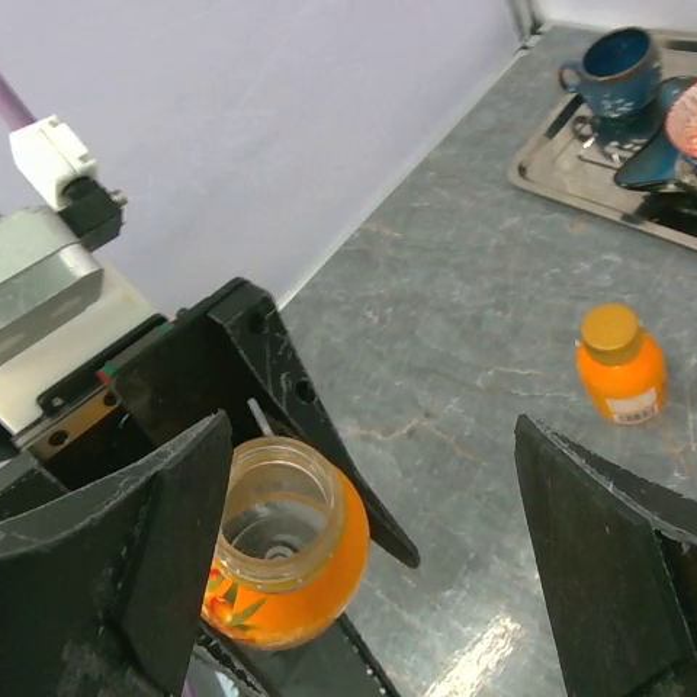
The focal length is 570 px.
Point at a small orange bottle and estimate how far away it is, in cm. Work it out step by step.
Pixel: (619, 363)
Edge pixels: (582, 383), (658, 345)
Apparent size = √((658 - 582)² + (383 - 345)²) = 85 px
Physical size ≈ 6.0 cm
Depth = focal length × physical size / apparent size = 570 × 6.0 / 85 = 40.2 cm
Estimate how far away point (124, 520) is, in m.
0.09
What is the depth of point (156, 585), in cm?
9.8
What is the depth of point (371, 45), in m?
0.72
